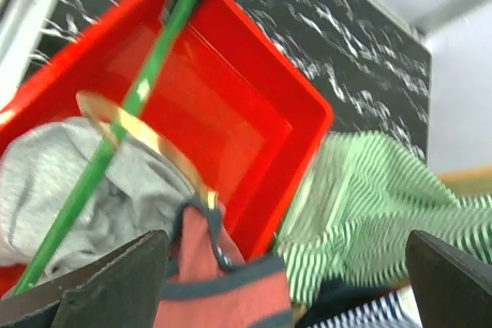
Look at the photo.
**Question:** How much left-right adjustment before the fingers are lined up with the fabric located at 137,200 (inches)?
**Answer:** 5.7 inches to the left.

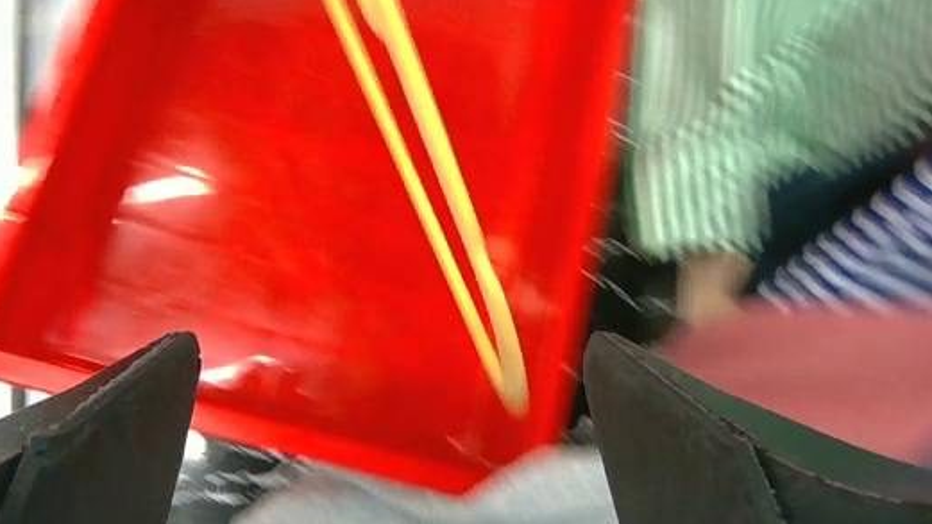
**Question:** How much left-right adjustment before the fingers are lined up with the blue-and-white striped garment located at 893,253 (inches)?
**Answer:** 7.3 inches to the right.

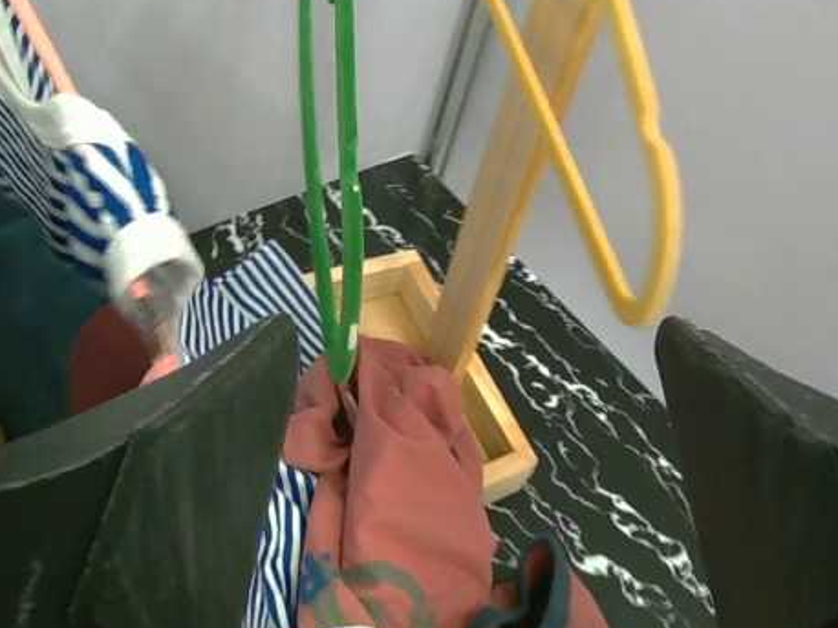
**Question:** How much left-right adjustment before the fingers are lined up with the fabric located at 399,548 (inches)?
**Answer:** 2.1 inches to the left.

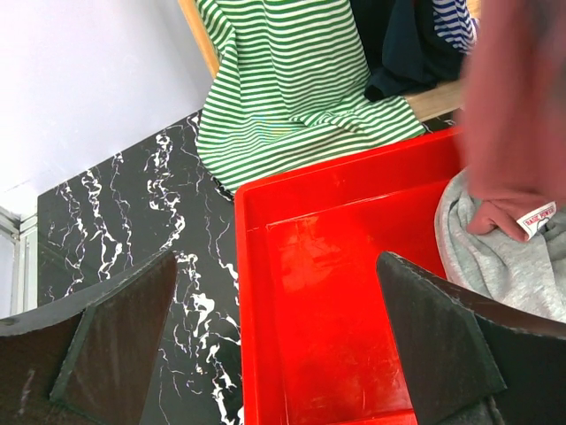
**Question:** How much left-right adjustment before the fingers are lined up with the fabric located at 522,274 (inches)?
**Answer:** 8.1 inches to the right.

